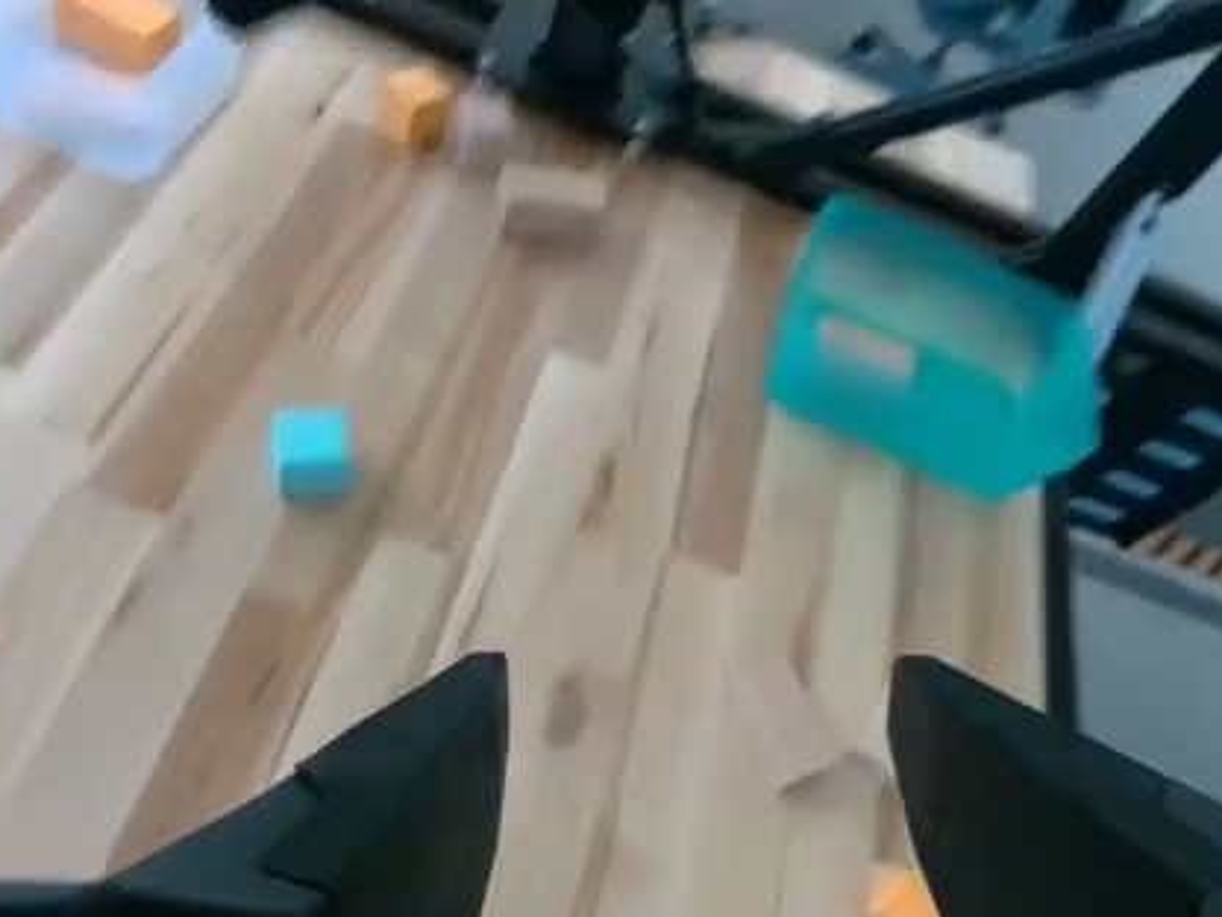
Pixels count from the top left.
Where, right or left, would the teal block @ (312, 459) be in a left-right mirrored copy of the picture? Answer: right
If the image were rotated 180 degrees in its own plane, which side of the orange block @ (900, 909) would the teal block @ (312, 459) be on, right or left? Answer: right
